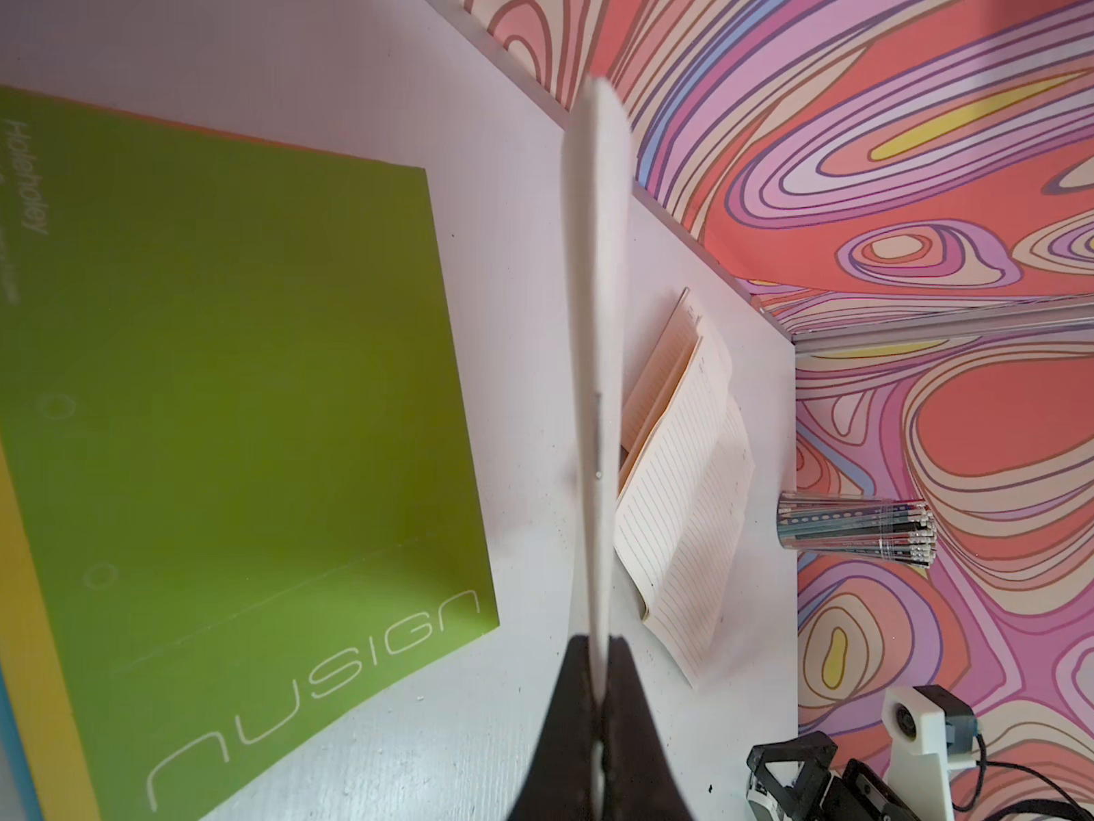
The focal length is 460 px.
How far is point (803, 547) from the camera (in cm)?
68.2
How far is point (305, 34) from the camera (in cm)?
20.4
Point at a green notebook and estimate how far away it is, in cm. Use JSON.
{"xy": [217, 427], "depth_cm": 15.3}
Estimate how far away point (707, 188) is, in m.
0.470
